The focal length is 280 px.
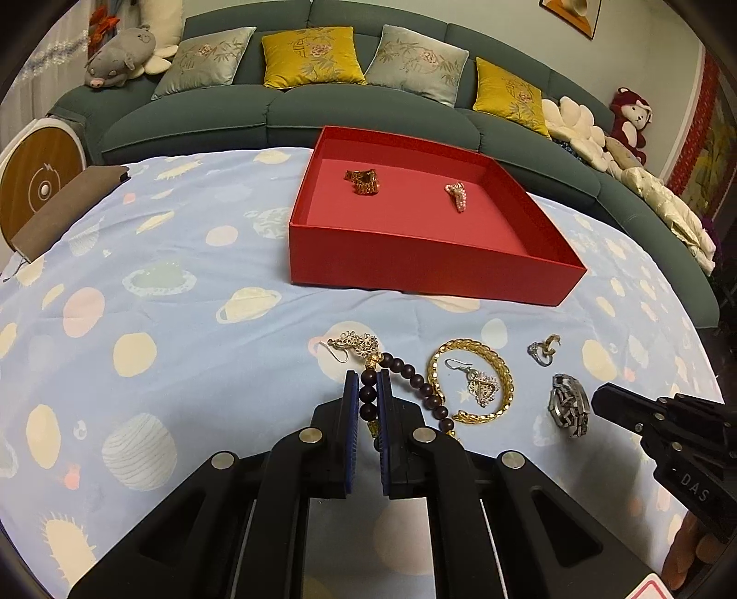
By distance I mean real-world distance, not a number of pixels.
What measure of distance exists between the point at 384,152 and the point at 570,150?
1307 mm

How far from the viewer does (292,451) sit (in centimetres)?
7.2

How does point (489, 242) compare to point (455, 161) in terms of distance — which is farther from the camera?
point (455, 161)

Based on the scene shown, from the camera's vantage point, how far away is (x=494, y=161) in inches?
13.31

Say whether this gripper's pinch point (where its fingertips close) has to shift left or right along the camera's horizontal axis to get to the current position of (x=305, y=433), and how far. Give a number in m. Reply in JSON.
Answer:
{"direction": "left", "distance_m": 0.020}

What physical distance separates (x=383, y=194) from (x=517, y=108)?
1244 mm

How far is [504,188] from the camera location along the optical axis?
0.320 metres

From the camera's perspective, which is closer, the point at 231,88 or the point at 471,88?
the point at 231,88

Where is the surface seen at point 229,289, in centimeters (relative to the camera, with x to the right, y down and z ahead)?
(-9.9, -1.4, 18.4)

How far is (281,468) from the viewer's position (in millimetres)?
64

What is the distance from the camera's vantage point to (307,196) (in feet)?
0.721

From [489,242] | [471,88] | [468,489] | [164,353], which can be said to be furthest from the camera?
[471,88]

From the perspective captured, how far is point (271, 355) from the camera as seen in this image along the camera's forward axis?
6.26 inches

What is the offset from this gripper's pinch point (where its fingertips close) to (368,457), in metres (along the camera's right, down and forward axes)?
(-0.001, 0.040, 0.002)

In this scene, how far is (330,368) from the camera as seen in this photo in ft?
0.528

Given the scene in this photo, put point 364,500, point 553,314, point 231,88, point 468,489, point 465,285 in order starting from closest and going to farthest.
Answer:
point 468,489 < point 364,500 < point 465,285 < point 553,314 < point 231,88

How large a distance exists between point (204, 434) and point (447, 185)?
0.370m

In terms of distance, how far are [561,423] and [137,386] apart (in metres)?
0.273

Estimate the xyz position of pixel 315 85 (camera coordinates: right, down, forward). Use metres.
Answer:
(-0.203, -0.832, 0.808)

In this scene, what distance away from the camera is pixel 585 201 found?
942 millimetres

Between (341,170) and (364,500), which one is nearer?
(364,500)

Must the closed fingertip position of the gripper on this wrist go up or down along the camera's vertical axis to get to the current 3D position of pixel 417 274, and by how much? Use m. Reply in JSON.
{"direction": "up", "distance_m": 0.059}

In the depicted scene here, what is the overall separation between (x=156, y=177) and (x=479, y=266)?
1.324 ft

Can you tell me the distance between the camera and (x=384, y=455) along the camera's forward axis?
7.5 cm

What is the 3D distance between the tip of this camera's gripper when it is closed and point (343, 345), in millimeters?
45

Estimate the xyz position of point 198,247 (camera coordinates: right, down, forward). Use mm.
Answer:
(-144, -53, 205)

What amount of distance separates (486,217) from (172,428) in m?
0.361
